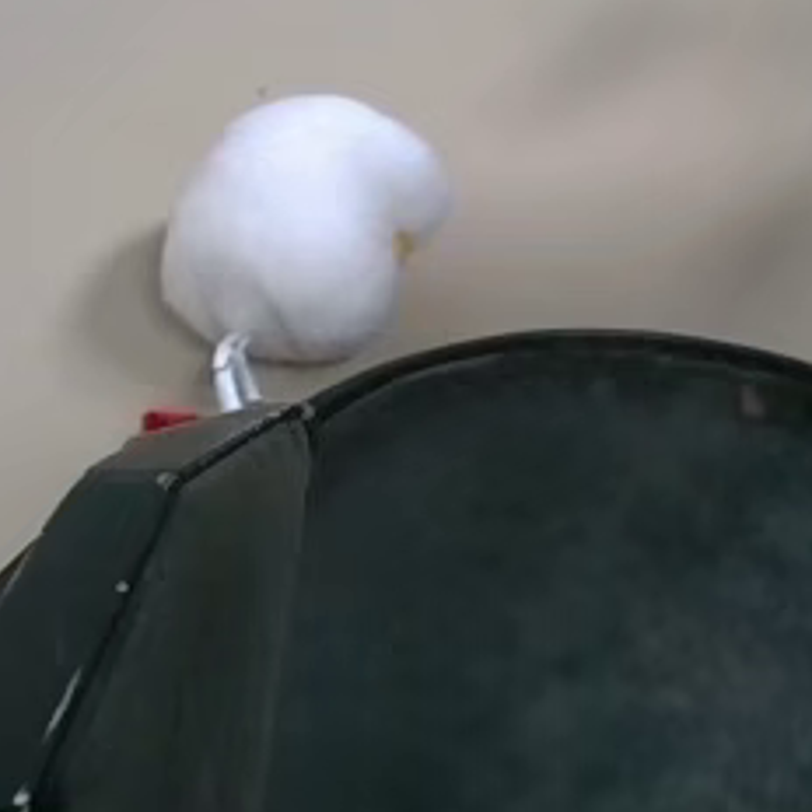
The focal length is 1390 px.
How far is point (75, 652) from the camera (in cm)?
6.4
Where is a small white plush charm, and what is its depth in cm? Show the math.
Pixel: (292, 232)
Endpoints: (215, 372), (371, 110)
Span in pixels = √((371 − 215)² + (372 − 110)²) = 305 px
Physical span ≈ 6.3 cm
Distance from the camera = focal length × physical span ÷ span in pixels = 1390 × 6.3 ÷ 305 = 28.7 cm
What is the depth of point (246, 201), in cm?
27.2
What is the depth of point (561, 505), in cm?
25.5
